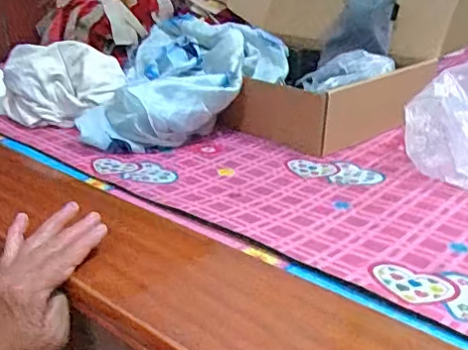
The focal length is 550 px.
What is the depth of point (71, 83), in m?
0.737
